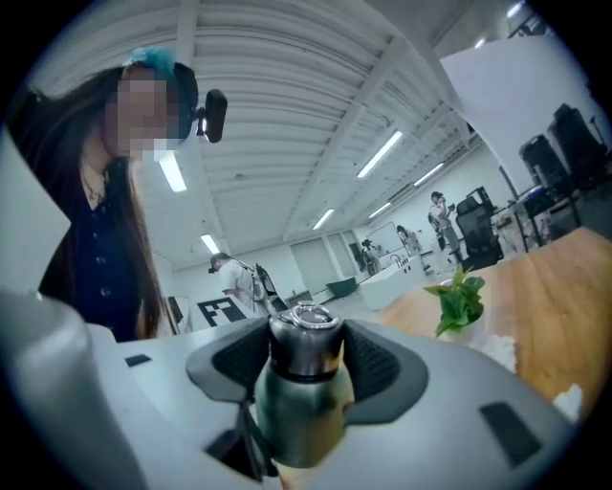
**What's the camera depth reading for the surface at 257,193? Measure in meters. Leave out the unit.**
2.5

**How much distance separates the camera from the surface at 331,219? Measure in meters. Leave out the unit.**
4.7

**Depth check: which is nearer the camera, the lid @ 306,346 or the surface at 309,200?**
lid @ 306,346

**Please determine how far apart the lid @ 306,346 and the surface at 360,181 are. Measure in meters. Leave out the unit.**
4.0

